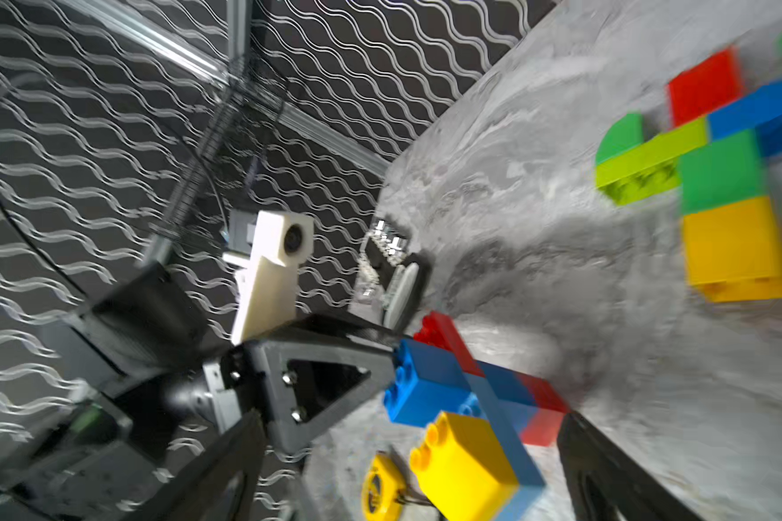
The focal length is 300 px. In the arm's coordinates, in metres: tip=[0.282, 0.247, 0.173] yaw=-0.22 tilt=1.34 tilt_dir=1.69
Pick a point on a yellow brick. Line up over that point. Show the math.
Yellow brick: pixel (462, 476)
Going straight down, the gripper lands at: (654, 478)
Offset right in the picture: about -0.024 m
Offset up in the picture: about -0.005 m
Picture right, in the arm's axes = (cos(yaw), sin(yaw)) = (cos(-0.22), sin(-0.22)) = (0.976, -0.218)
Picture up, in the arm's axes = (-sin(yaw), cos(yaw)) = (0.218, 0.976)
Move = offset right * picture right + offset up * picture up = -0.024 * (0.976, -0.218) + (-0.005) * (0.218, 0.976) = (-0.025, 0.000) m
Goal = tip + move = (0.282, 0.247) + (-0.025, 0.000) = (0.257, 0.247) m
Length of the move = sqrt((-0.025)^2 + 0.000^2) = 0.025 m
Lined up before moving (within 0.02 m)? 0.025 >= 0.02, so no
